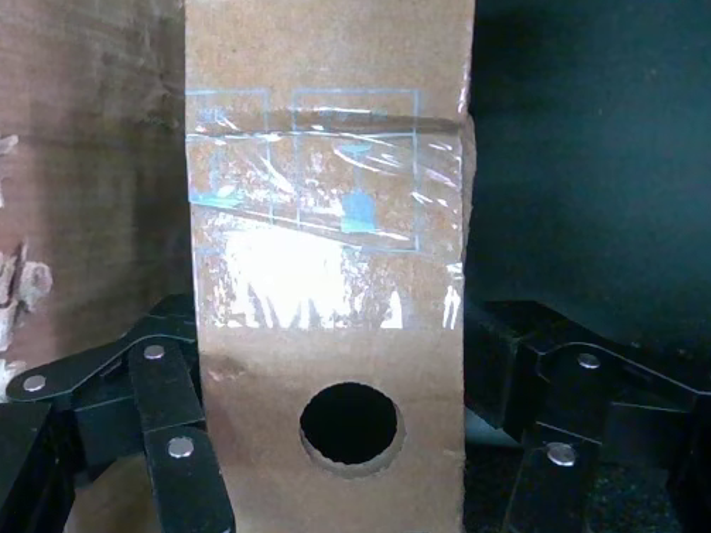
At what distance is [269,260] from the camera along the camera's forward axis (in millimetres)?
122

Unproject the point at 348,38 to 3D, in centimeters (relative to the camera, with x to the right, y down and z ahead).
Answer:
(-0.2, -4.3, 11.5)

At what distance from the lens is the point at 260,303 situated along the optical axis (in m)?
0.12

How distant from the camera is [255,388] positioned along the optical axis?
0.411 feet

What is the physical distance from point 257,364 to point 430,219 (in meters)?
0.04

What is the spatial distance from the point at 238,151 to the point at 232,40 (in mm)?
21

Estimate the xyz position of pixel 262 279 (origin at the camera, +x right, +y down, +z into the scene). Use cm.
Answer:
(-1.9, 0.3, 12.2)

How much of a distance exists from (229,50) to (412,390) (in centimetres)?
7.6

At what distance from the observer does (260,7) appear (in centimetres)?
11.5

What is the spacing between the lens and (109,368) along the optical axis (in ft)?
0.38

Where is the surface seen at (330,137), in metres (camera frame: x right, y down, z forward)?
(-0.005, -0.025, 0.118)

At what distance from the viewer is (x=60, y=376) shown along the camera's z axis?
0.11 meters

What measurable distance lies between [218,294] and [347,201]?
0.03m

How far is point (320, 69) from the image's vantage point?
116mm

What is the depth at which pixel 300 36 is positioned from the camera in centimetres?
11.5

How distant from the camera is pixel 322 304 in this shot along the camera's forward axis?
0.12 metres

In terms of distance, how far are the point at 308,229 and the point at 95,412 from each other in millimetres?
53

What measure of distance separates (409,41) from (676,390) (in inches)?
3.11
